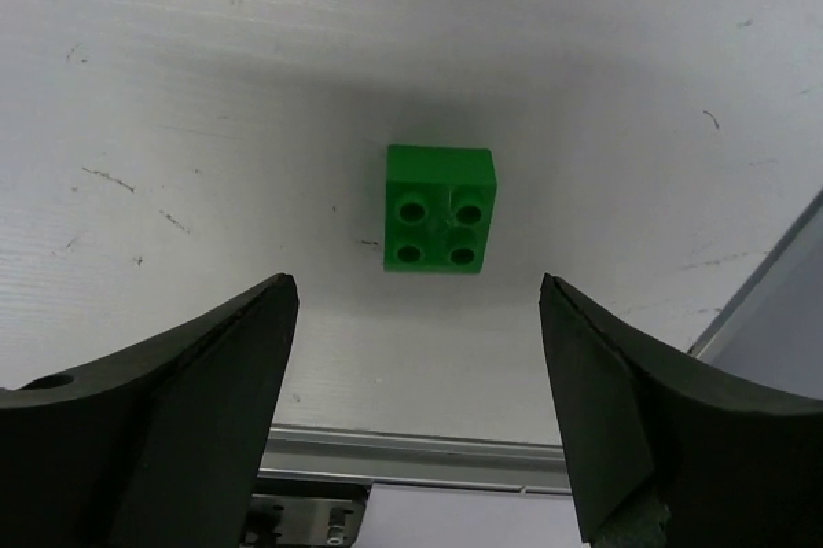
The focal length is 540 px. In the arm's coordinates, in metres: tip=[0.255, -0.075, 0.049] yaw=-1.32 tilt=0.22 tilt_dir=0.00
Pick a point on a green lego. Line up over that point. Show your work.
Green lego: pixel (441, 190)
Where the gripper would land: (416, 244)
Offset right in the picture ~ 0.007 m
Offset up in the picture ~ 0.019 m
Picture right, in the arm's axes = (cos(yaw), sin(yaw)) = (cos(-1.32), sin(-1.32)) = (0.248, -0.969)
Picture up, in the arm's axes = (-sin(yaw), cos(yaw)) = (0.969, 0.248)
Move = offset right * picture right + offset up * picture up = 0.007 * (0.248, -0.969) + 0.019 * (0.969, 0.248) = (0.020, -0.002) m
New position = tip + move = (0.255, -0.075) + (0.020, -0.002) = (0.275, -0.077) m
Length of the move = sqrt(0.020**2 + (-0.002)**2) = 0.02010 m
Lined up already (within 0.02 m)? 0.02010 >= 0.02, so no
